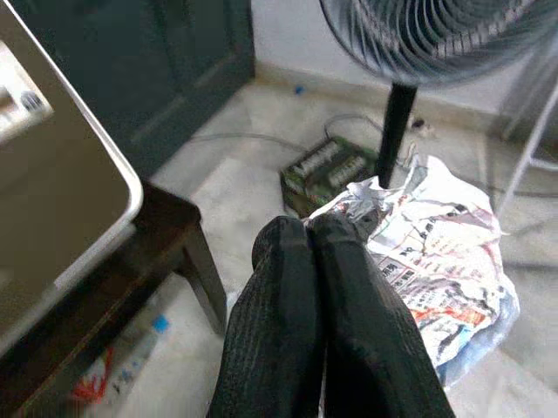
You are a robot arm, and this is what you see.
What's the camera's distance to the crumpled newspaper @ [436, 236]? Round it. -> about 11 cm
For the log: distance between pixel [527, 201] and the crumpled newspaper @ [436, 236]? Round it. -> about 105 cm
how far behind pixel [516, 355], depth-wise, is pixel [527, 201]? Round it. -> about 23 cm
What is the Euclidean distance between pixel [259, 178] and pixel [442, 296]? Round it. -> about 96 cm
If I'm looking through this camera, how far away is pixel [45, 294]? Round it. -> about 29 cm
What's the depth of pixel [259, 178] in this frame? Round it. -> about 106 cm
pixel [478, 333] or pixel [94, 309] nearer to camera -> pixel [478, 333]
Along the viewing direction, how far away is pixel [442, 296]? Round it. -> about 11 cm
